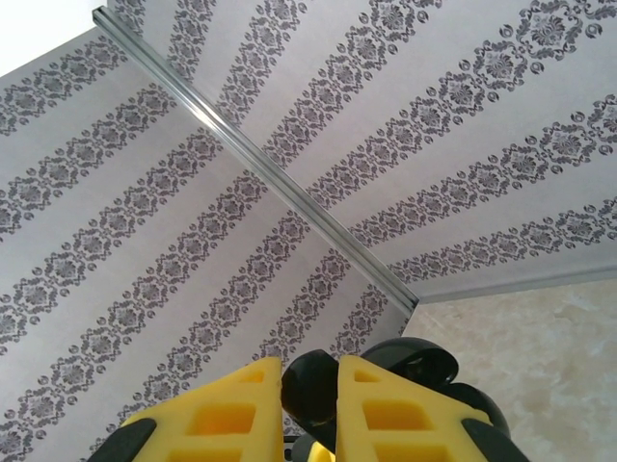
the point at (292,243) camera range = 870 mm.
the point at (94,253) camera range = 689 mm.
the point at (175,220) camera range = 768 mm.
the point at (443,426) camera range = 61 mm.
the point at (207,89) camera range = 812 mm.
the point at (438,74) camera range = 507 mm.
